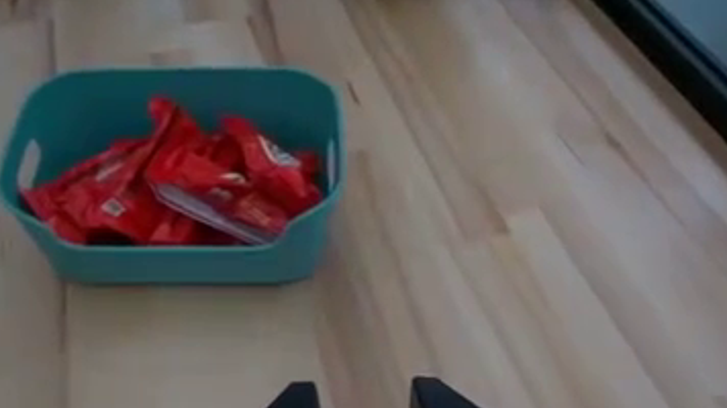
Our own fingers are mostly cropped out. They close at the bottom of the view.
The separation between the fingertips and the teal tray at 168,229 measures 8.4 inches.
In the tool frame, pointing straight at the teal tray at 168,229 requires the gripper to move down.
